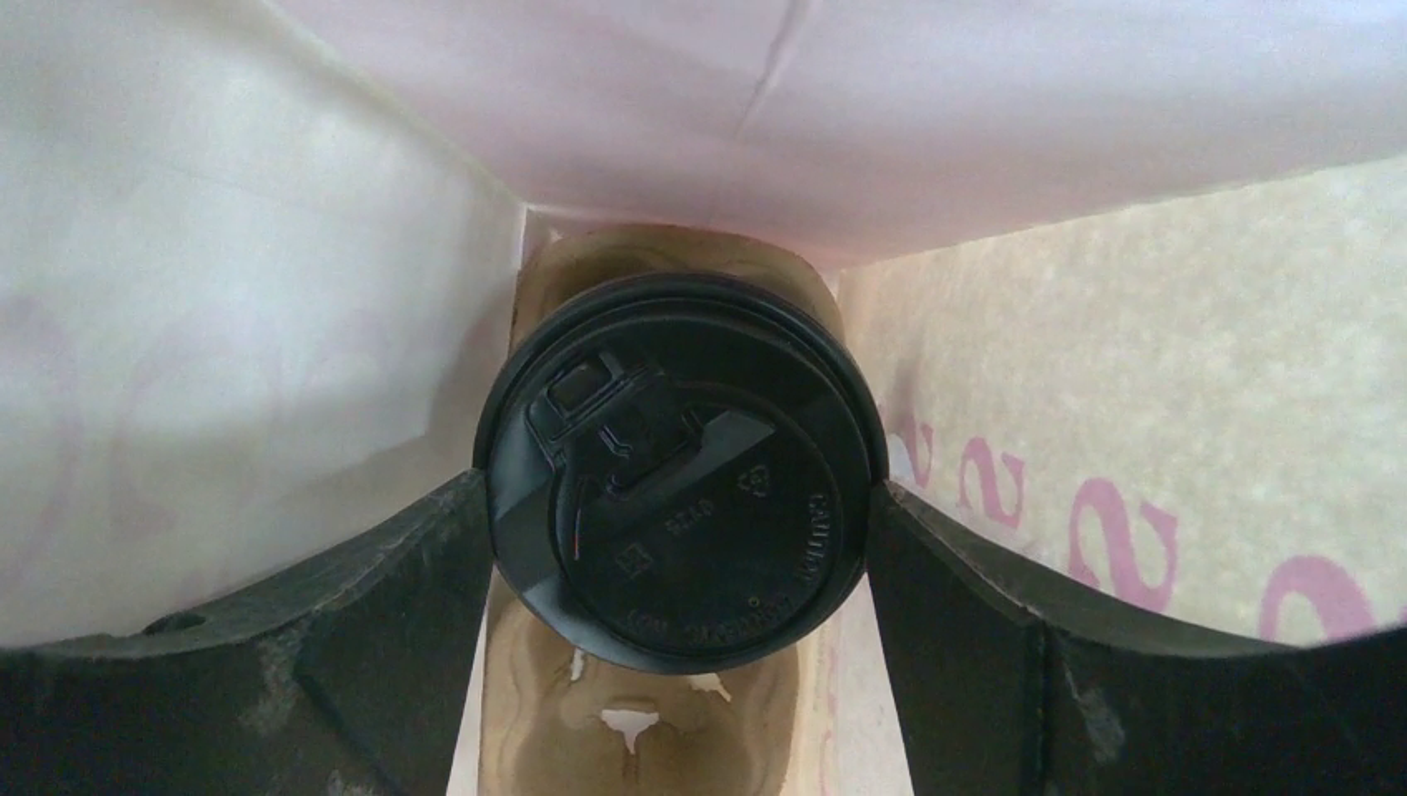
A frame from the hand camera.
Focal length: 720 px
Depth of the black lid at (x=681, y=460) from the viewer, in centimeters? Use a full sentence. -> Along the camera's viewing axis, the black lid at (x=681, y=460) is 13.2 cm out.
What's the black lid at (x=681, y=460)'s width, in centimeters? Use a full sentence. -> A grasp on the black lid at (x=681, y=460) requires a jaw opening of about 7.4 cm.
